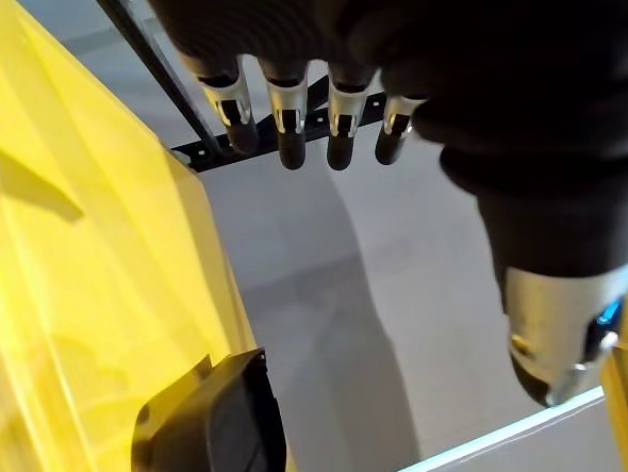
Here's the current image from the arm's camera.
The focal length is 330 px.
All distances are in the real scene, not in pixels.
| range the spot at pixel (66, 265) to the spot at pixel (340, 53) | 143 mm |
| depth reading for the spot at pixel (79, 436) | 120 mm |
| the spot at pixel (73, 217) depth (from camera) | 161 mm |
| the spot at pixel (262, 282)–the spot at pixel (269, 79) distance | 672 mm |
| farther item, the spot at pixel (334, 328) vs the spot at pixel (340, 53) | the spot at pixel (334, 328) |
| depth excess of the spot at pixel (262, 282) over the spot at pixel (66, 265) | 634 mm |
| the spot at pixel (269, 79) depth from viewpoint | 138 mm |
